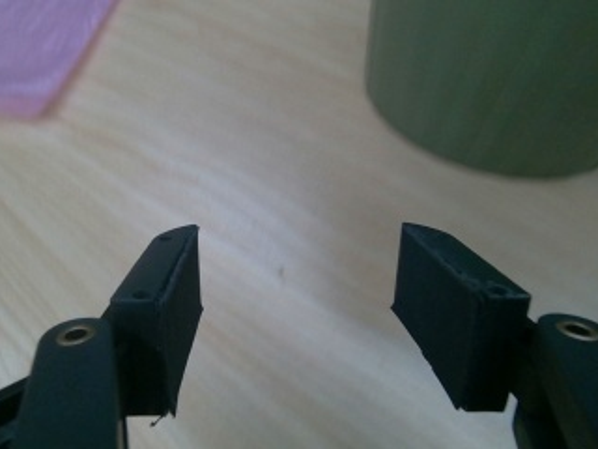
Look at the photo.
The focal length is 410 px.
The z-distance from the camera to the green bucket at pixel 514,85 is 18.8 centimetres.
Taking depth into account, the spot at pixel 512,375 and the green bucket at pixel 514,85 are 15.5 centimetres apart.
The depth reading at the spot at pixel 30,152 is 23.2 centimetres.
